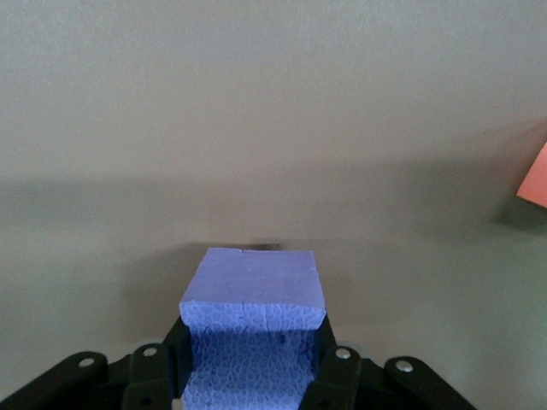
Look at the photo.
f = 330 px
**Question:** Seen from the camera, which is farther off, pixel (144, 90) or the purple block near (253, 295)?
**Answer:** Pixel (144, 90)

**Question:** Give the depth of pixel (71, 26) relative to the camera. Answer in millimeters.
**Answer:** Around 177 millimeters

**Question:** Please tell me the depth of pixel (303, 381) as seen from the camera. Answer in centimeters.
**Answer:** Around 14 centimeters

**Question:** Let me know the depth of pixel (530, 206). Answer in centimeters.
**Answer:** Around 24 centimeters

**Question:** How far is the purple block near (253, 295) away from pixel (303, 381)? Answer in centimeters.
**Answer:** Around 4 centimeters

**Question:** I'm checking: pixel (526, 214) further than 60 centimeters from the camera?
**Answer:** No

